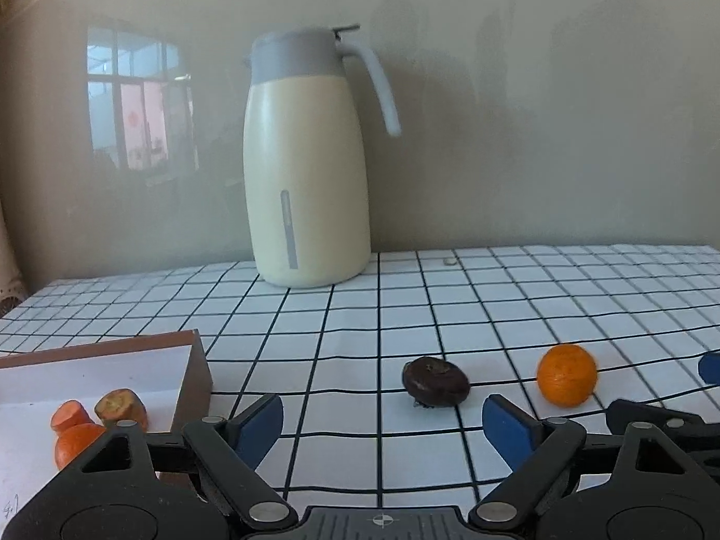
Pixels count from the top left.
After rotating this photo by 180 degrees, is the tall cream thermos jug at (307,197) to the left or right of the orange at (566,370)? right
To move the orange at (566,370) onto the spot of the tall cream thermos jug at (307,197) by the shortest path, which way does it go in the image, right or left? left
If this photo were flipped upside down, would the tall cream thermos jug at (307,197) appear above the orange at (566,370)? no
